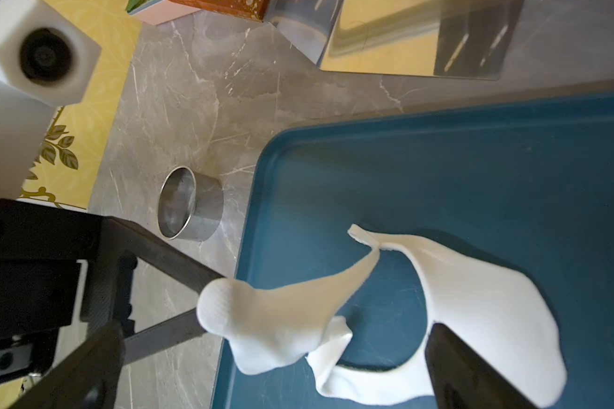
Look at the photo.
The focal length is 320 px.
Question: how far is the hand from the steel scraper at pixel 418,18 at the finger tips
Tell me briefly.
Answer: Around 0.221 m, I'd say.

